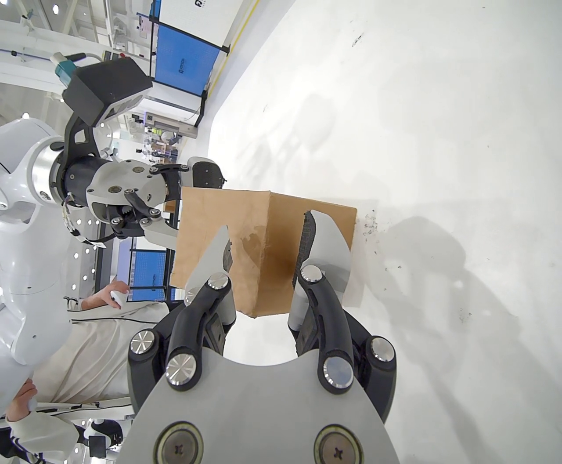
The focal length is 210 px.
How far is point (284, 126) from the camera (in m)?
0.29
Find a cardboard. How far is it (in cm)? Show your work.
Position in the image: (264, 222)
Edge pixels: (253, 316), (270, 192)
Size in the image = √((270 - 253)² + (316 - 192)²) = 125 px
Real size ≈ 7.6 cm
Distance = focal length × real size / size in the image = 210 × 7.6 / 125 = 12.8 cm
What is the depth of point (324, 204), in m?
0.15
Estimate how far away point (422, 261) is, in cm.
12.1
